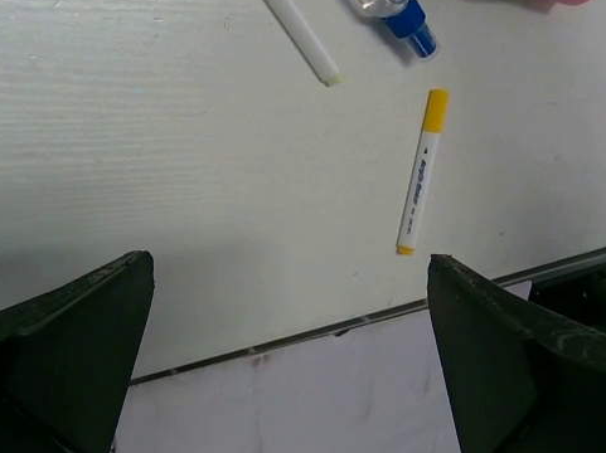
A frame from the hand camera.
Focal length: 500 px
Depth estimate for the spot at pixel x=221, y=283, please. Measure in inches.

about 12.1 inches

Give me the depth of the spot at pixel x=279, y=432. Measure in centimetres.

about 36.3 centimetres

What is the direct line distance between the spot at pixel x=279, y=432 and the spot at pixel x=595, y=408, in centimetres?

about 33.0 centimetres

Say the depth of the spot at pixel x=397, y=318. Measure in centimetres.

about 39.2 centimetres

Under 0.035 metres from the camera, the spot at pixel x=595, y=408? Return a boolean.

false

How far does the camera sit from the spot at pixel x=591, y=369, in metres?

about 0.064 metres

